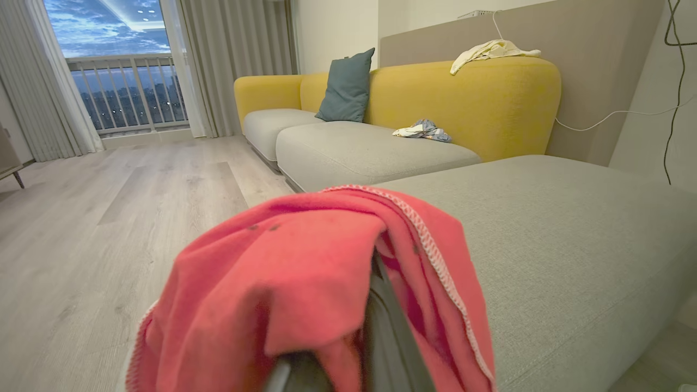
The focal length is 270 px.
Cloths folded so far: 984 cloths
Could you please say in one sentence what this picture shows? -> It shows a living room with a yellow and grey sofa, seen from behind a gripper holding a pinkish-red cloth.
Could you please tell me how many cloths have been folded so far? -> So far, 984 cloths have been folded.
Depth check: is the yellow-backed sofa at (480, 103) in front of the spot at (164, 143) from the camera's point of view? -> Yes
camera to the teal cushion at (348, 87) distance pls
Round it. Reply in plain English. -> About 169 centimeters.
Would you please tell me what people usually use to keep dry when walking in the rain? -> An umbrella or raincoat.
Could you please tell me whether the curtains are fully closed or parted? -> They are parted.
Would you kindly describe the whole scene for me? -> A gripper holds a pinkish-red cloth in front of a sofa with a yellow back and grey seats. A teal cushion and a small crumpled cloth rest on the sofa, and another pale cloth is draped over its back. Beyond the light wood-look floor, grey curtains frame a view of a railing and a cloudy sky.
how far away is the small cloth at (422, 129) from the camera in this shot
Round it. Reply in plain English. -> 112 centimeters.
